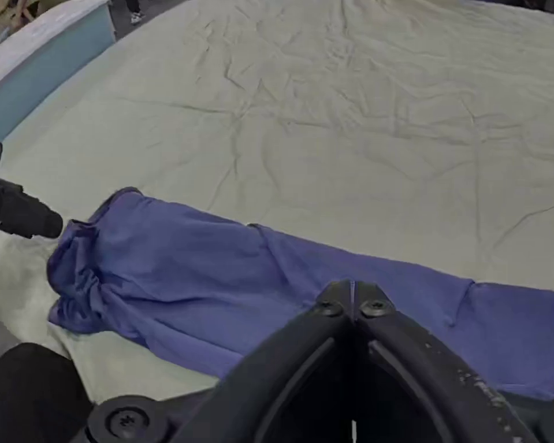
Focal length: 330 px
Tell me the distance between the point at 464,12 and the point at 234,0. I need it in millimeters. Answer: 765
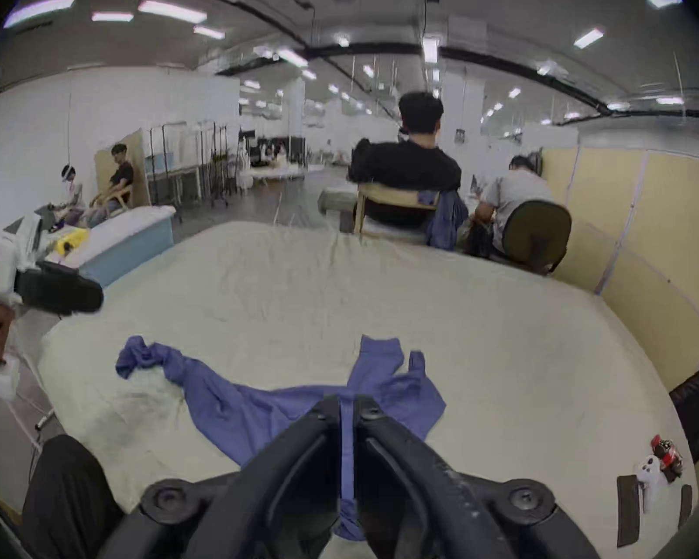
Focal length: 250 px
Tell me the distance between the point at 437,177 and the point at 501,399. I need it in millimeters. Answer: 966
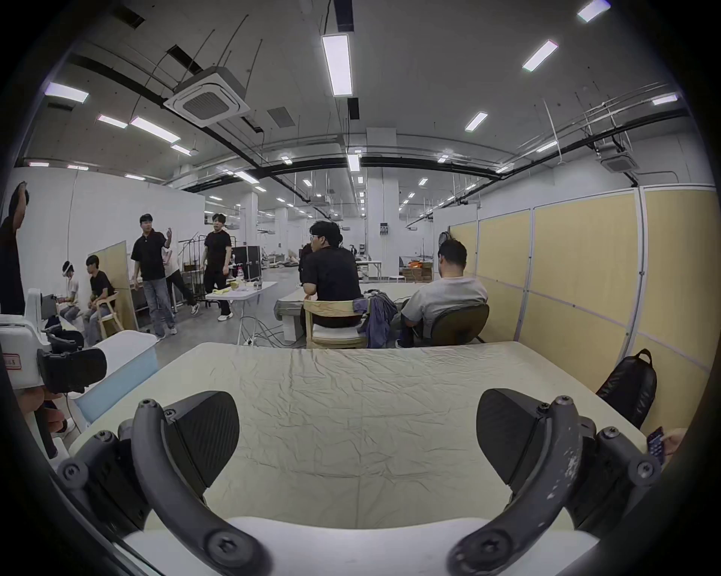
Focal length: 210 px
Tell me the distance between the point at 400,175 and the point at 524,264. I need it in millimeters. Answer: 6307
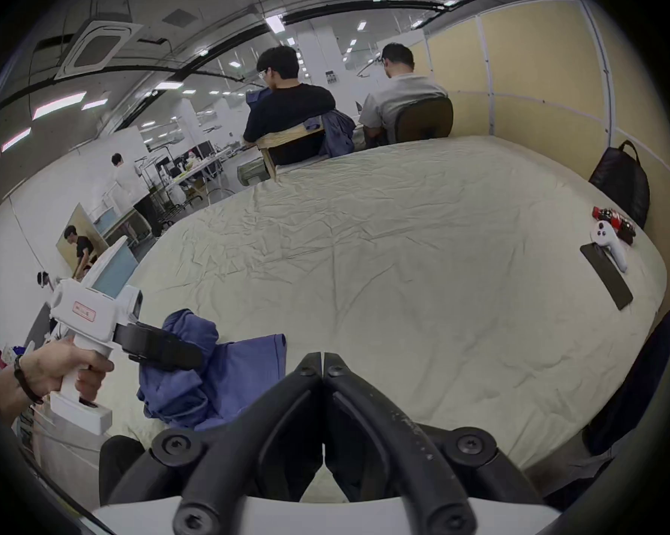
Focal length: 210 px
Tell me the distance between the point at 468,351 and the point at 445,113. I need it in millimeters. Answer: 1279
